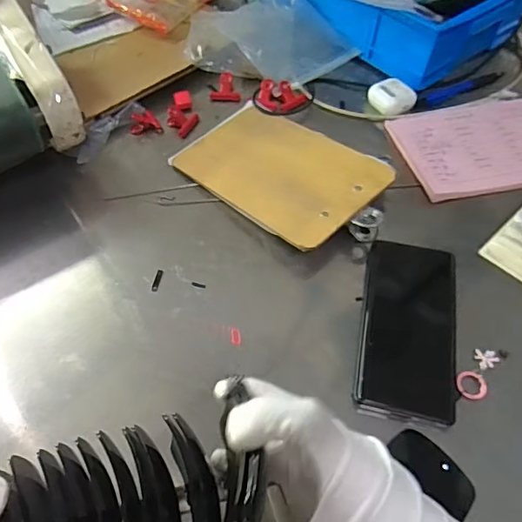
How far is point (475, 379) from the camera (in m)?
0.413
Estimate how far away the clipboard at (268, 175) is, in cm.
54.6
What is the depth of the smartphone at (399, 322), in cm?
43.9
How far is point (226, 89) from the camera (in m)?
0.639
